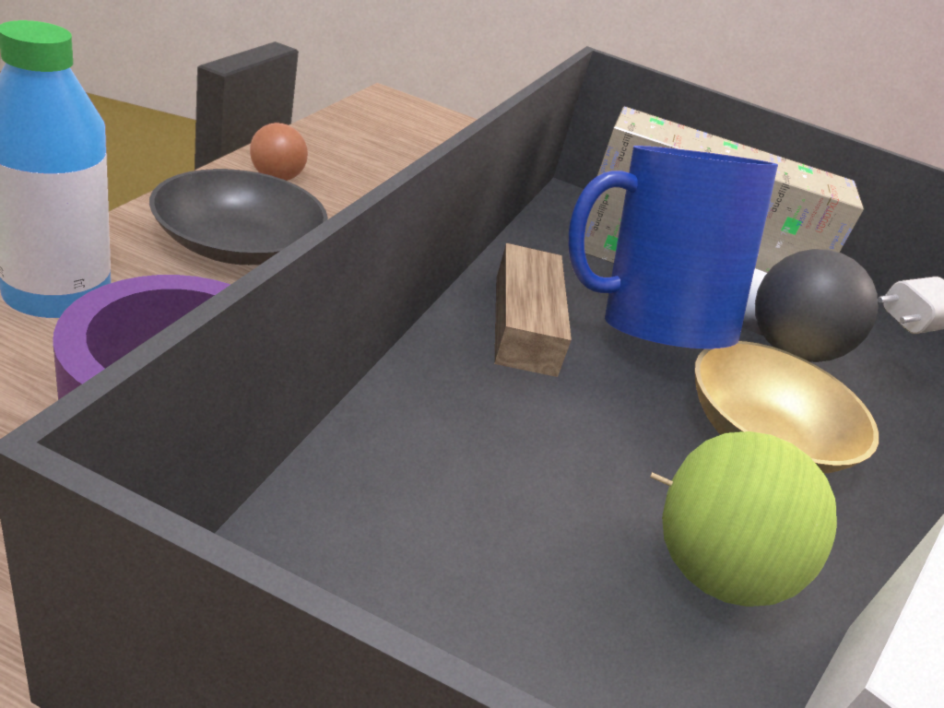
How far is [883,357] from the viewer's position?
0.607 m

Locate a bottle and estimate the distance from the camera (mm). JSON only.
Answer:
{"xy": [49, 175], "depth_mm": 385}

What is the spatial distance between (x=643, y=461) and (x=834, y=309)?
0.515 feet

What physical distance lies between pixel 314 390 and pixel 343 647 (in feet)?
0.681

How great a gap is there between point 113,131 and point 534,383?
253.8cm

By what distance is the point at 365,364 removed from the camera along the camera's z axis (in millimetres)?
441

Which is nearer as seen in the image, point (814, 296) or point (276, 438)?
point (276, 438)

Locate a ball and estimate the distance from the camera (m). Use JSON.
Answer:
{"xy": [816, 305], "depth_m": 0.487}

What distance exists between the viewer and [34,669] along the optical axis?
258 mm

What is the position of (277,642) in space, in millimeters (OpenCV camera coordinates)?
(-48, 71, 197)

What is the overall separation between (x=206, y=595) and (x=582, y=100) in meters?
0.596

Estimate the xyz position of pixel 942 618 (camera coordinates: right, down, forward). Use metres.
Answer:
(0.159, 0.089, 0.271)

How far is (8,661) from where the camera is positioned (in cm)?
28.1

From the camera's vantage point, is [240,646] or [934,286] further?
[934,286]

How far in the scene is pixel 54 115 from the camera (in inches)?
14.80

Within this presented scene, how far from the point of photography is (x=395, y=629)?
7.41 inches

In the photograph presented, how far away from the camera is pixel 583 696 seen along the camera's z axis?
31.9 cm

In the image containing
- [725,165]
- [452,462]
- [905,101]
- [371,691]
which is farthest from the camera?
[905,101]

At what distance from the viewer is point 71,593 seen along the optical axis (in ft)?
0.736
